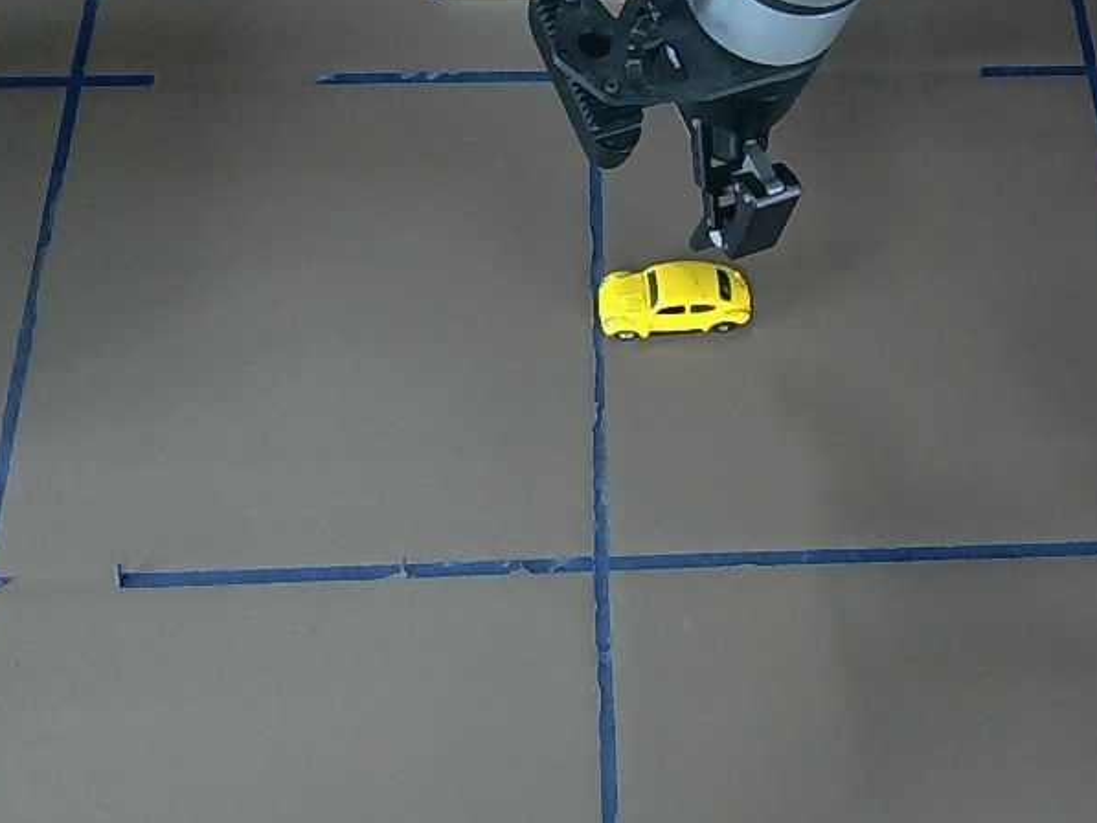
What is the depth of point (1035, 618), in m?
0.836
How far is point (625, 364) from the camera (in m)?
0.892
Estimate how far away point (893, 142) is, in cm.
98.1
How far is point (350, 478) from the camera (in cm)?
85.0
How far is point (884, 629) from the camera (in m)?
0.822
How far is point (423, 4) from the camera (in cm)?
101.9
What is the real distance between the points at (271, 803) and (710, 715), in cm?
27.1
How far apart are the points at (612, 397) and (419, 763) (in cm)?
27.3
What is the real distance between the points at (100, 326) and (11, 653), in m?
0.231
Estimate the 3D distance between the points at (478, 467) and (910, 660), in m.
0.313
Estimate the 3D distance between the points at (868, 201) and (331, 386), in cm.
41.7
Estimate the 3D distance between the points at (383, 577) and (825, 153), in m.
0.455
